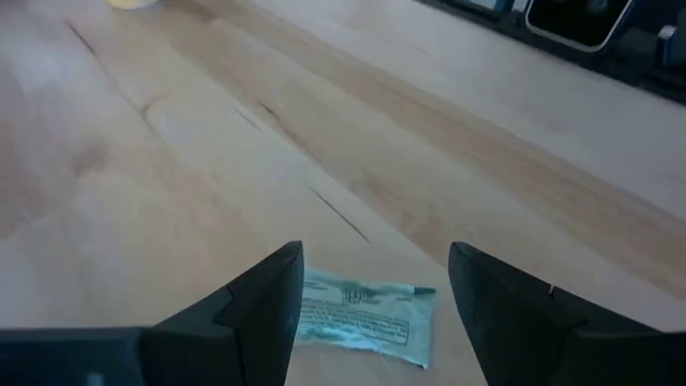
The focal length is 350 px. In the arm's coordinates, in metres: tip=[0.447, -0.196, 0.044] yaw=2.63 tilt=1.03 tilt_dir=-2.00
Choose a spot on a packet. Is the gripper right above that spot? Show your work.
Packet: pixel (360, 315)
Spot straight below the gripper: (381, 284)
Error right in the picture ~ -0.008 m
Error up in the picture ~ -0.010 m
Picture right, in the arm's axes = (cos(yaw), sin(yaw)) = (cos(2.63), sin(2.63)) = (-0.872, 0.490)
Picture up, in the arm's axes = (-sin(yaw), cos(yaw)) = (-0.490, -0.872)
Move = error right * picture right + error up * picture up = -0.008 * (-0.872, 0.490) + (-0.010) * (-0.490, -0.872) = (0.012, 0.005) m
Goal = tip + move = (0.447, -0.196) + (0.012, 0.005) = (0.459, -0.191) m
Distance to move = sqrt(0.012**2 + 0.005**2) = 0.013 m
Lined up (within 0.02 m)? 0.013 < 0.02, so yes
